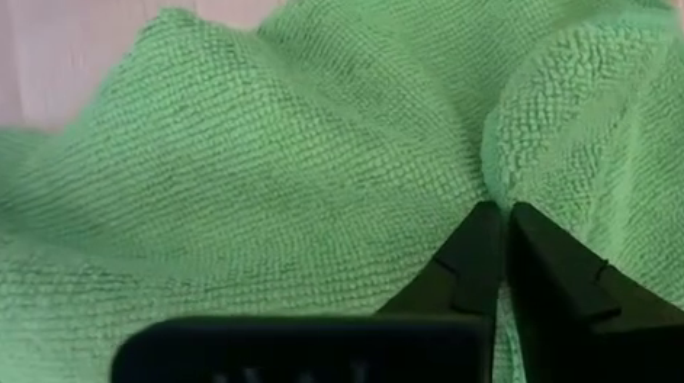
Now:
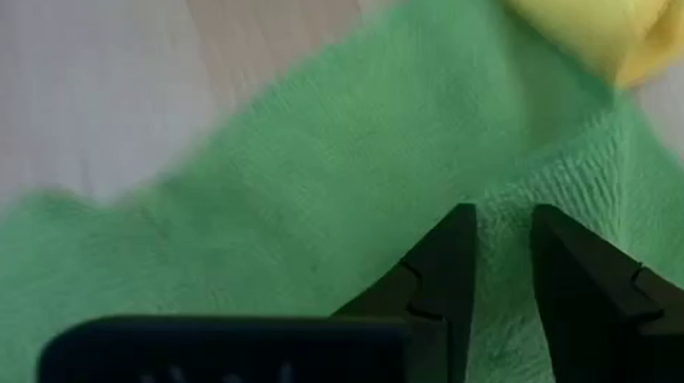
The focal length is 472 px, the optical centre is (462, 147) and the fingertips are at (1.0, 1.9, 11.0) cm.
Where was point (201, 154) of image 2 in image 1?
[287, 6]
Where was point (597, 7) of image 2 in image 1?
out of view
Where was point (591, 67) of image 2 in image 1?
out of view
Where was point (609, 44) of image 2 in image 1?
out of view
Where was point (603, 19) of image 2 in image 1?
out of view
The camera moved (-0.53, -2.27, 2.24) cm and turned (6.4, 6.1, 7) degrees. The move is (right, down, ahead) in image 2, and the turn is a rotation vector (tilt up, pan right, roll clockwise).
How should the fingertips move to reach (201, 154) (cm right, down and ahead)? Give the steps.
Match in image 1: (287, 6)
Lens distortion: small
With the camera's turn undone = (287, 6) rotated by (-6.4, -6.1, -7) degrees = (219, 82)
Shift in y = 82 - 154 = -72 px
Pixels from centre = 82 - 147 = -65 px
Depth = (focal length * move down - pixels from centre * move ahead) / shift = (472 * (-2.27) - (-65) * 2.24) / (-72) = (-1071.44 - (-145.6)) / (-72) = -925.84 / (-72) = 12.9 cm
Right of the camera = (x - centre x) * depth / focal length = (201 - 462) * 12.9 / 472 = -7.1 cm
Down from the camera = (y - centre y) * depth / focal length = (154 - 147) * 12.9 / 472 = 0.2 cm
From the fingertips = (right, down, depth) - fingertips = (-7.1, 0.2, 12.9) - (1.0, 1.9, 11.0) = (-8.1, -1.7, 1.9) cm
Between the fingers? no
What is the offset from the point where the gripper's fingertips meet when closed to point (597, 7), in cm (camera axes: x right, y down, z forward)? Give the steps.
Match in image 1: out of view, so can't triangulate
Estimated depth: about 12.9 cm
Right of the camera = (x - centre x) * depth / focal length = (597 - 462) * 12.9 / 472 = 3.7 cm
Down from the camera = (y - centre y) * depth / focal length = (7 - 147) * 12.9 / 472 = -3.8 cm
From the fingertips = (right, down, depth) - fingertips = (3.7, -3.8, 12.9) - (1.0, 1.9, 11.0) = (2.7, -5.7, 1.9) cm
Between the fingers? no
